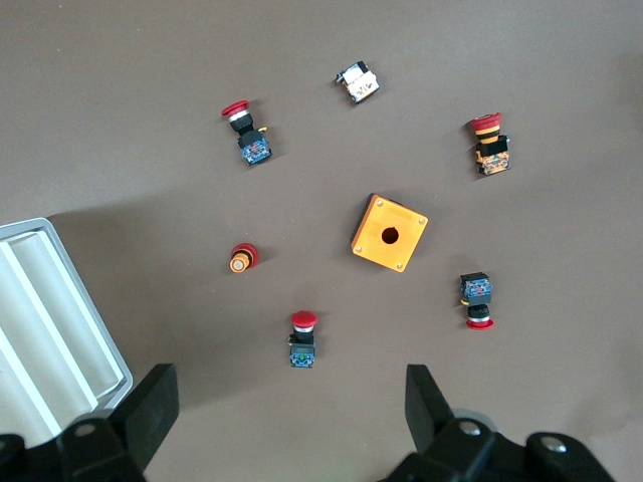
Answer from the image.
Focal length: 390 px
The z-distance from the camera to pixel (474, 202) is 54.6 centimeters.
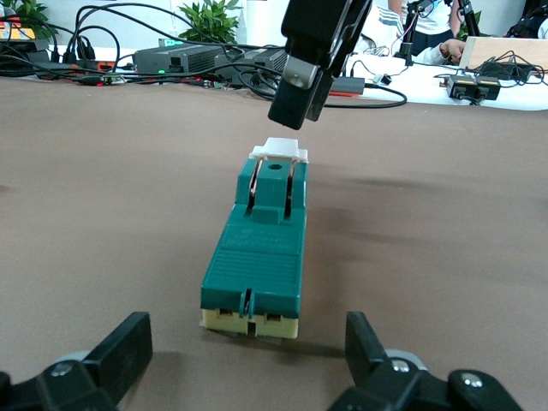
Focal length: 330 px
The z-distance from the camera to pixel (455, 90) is 66.7 centimeters.
